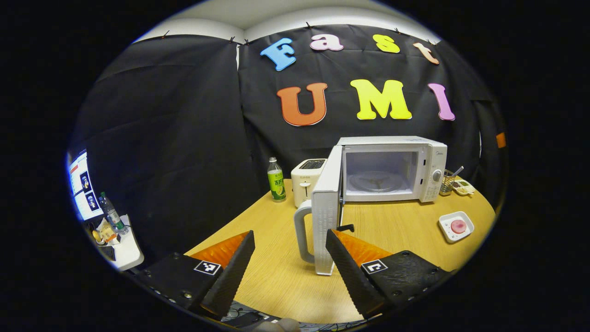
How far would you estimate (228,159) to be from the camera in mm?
809

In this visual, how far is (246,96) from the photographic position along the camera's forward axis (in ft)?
2.638

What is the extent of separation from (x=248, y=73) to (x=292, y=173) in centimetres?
85.7

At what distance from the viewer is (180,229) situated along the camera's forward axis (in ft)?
1.930

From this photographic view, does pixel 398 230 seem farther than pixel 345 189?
No

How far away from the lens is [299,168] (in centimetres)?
53.5

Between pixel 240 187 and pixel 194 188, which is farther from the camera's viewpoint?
pixel 240 187

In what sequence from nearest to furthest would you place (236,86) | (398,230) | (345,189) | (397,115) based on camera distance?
(398,230)
(345,189)
(397,115)
(236,86)

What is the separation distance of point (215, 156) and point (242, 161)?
0.177 m

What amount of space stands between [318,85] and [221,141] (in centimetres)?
68.5

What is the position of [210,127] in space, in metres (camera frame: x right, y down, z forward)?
(-0.465, -0.265, 0.704)

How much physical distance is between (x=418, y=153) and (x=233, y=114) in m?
0.947

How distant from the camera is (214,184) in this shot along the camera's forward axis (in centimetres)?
75.7

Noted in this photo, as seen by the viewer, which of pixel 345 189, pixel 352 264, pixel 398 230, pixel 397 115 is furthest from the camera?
pixel 397 115

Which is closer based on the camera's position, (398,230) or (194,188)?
(398,230)

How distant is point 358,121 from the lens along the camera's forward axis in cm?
72.8

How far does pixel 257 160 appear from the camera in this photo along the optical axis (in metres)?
0.945

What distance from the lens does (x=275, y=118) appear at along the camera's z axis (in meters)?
0.839

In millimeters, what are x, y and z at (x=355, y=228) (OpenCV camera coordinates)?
(180, 197, 363)

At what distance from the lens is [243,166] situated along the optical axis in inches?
34.99

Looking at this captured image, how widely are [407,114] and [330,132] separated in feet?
1.661

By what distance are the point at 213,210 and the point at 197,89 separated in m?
0.818

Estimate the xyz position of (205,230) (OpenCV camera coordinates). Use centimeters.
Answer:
(-53.5, 43.1, 70.7)
